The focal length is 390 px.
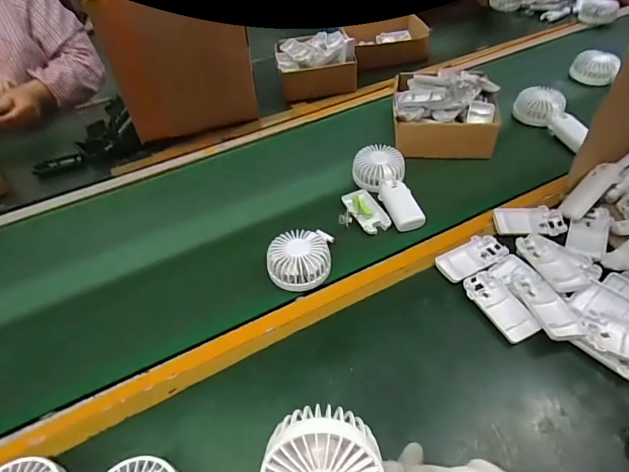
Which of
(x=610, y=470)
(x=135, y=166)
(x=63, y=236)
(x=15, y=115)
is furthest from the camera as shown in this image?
(x=15, y=115)

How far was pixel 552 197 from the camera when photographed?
588mm

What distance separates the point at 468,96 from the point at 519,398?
522 mm

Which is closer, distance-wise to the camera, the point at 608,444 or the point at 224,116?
the point at 608,444

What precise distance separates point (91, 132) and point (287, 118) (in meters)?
0.417

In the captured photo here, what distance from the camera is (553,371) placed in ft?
1.395

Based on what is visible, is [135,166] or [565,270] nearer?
[565,270]

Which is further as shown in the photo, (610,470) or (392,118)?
(392,118)

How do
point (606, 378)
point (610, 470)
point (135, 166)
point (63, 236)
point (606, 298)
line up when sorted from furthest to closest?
point (135, 166)
point (63, 236)
point (606, 298)
point (606, 378)
point (610, 470)

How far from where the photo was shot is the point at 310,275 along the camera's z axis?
0.511 m

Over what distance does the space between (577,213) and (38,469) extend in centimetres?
70.3

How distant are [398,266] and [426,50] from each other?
67.8cm

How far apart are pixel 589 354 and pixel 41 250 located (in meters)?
0.844

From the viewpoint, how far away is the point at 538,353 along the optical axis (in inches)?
17.36

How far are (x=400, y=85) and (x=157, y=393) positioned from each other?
0.707 meters

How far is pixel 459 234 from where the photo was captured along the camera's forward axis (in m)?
0.547

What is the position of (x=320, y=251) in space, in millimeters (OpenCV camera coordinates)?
(9, 22, 532)

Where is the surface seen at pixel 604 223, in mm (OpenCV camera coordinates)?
(402, -17, 533)

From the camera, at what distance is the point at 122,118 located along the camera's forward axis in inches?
32.76

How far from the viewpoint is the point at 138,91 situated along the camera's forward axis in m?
0.727

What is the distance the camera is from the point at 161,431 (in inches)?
16.23

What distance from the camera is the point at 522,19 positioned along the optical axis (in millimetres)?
1156

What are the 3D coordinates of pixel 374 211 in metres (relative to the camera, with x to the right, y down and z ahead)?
(0.096, -0.039, 0.612)
